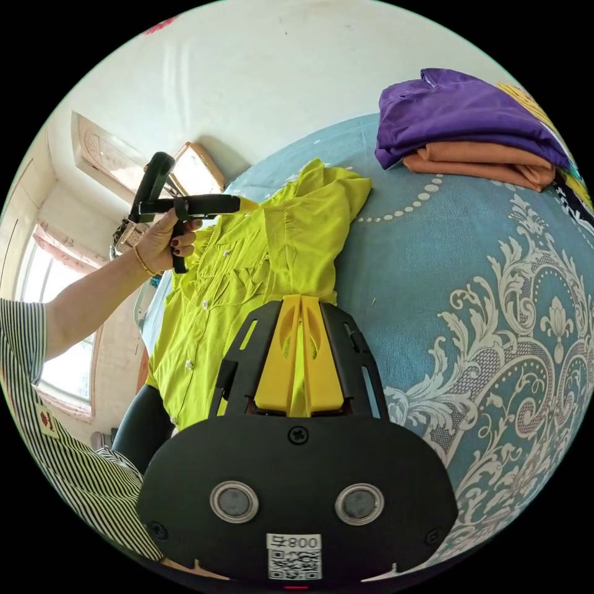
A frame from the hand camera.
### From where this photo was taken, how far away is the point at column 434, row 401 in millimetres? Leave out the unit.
118

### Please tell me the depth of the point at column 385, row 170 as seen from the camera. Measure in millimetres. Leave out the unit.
262

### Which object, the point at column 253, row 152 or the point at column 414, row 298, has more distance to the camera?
point at column 253, row 152

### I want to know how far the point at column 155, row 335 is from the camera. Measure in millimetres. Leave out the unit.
678

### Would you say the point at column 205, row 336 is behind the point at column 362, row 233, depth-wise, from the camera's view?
Yes

